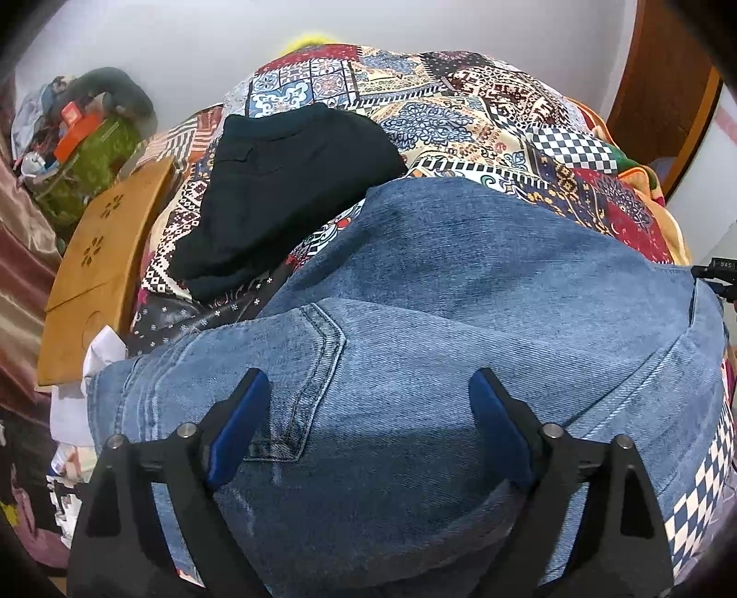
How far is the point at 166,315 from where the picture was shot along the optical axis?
24.8 centimetres

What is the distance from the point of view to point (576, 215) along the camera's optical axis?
217 millimetres

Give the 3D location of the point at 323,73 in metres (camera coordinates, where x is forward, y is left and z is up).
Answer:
(0.432, 0.092, 0.448)

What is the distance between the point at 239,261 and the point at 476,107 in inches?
14.50

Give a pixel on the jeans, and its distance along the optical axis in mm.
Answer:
(460, 294), 135 mm

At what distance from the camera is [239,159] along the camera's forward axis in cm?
30.3

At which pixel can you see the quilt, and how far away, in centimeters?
[460, 106], 30.8 centimeters

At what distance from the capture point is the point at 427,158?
0.219 metres

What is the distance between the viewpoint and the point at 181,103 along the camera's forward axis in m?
0.933

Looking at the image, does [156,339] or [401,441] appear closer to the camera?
[401,441]

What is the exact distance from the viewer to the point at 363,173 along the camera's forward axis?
0.230 m

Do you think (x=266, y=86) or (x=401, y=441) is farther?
(x=266, y=86)

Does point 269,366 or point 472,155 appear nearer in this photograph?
point 269,366

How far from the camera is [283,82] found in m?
0.437

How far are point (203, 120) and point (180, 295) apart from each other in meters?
0.702

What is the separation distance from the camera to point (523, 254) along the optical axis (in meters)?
0.132

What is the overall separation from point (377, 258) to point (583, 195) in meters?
0.285

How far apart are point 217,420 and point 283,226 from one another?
197mm

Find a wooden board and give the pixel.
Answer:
(101,267)

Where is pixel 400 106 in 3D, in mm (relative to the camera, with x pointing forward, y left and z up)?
(326, -43, 264)
